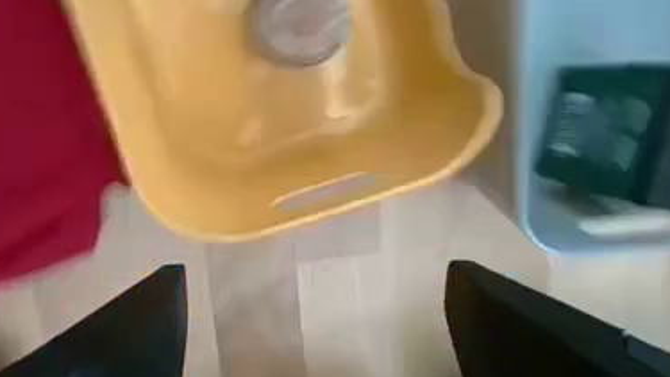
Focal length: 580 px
As far as I can tell, the point at column 454, row 315 is 0.11 meters from the camera.
As far as I can tell, the point at column 154, row 209 is 0.21 meters from the camera.
As far as I can tell, the point at column 222, row 304 is 0.31 meters from the camera.
